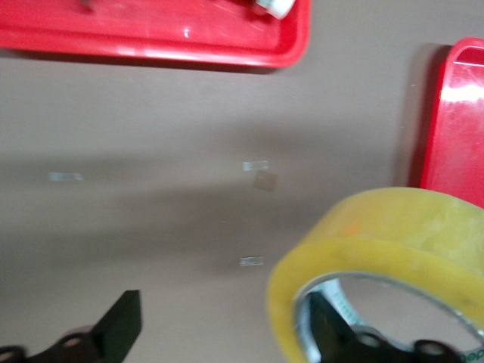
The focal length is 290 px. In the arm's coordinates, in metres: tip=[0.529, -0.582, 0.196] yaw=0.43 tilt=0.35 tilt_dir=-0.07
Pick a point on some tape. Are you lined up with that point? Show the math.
Tape: at (414, 238)
Going straight down, the gripper lands at: (183, 197)
Gap right in the picture ~ 0.059 m
Gap up in the picture ~ 0.052 m (as if seen from straight overhead; perspective puts the point's pixel below the landing spot)
Picture right, in the arm's axes = (cos(yaw), sin(yaw)) = (cos(0.43), sin(0.43)) = (0.909, 0.417)
Picture up, in the arm's axes = (-sin(yaw), cos(yaw)) = (-0.417, 0.909)
Move = gap right * picture right + gap up * picture up = 0.059 * (0.909, 0.417) + 0.052 * (-0.417, 0.909) = (0.032, 0.072) m
New position = tip + move = (0.529, -0.582) + (0.032, 0.072) = (0.561, -0.510) m
Length of the move = sqrt(0.032**2 + 0.072**2) = 0.079 m
Lined up (within 0.02 m)? 0.079 >= 0.02, so no
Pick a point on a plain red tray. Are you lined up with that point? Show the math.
Plain red tray: at (192, 30)
Going straight down, the gripper lands at: (183, 197)
Gap right in the picture ~ 0.021 m
Gap up in the picture ~ 0.183 m
Picture right, in the arm's axes = (cos(yaw), sin(yaw)) = (cos(0.43), sin(0.43)) = (0.909, 0.417)
Picture up, in the arm's axes = (-sin(yaw), cos(yaw)) = (-0.417, 0.909)
Move = gap right * picture right + gap up * picture up = 0.021 * (0.909, 0.417) + 0.183 * (-0.417, 0.909) = (-0.057, 0.175) m
New position = tip + move = (0.529, -0.582) + (-0.057, 0.175) = (0.472, -0.407) m
Length of the move = sqrt((-0.057)**2 + 0.175**2) = 0.184 m
Lined up (within 0.02 m)? 0.184 >= 0.02, so no
